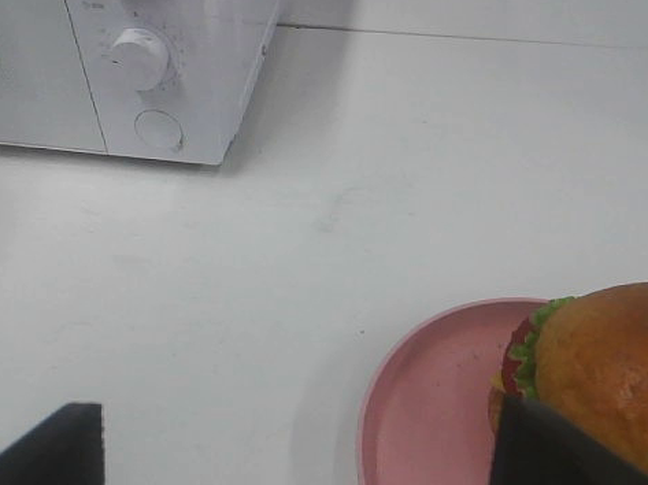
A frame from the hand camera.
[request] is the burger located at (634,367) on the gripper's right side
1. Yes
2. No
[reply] 1.
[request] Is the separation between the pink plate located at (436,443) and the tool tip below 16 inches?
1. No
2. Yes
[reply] 2.
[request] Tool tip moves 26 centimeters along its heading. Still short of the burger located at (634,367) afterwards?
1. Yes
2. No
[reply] 2.
